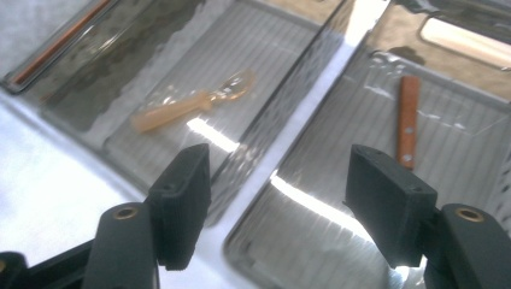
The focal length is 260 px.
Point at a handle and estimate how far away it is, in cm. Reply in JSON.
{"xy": [150, 118], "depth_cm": 26.2}
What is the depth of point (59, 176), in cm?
26.4
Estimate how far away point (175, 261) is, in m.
0.07
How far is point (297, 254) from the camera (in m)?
0.21
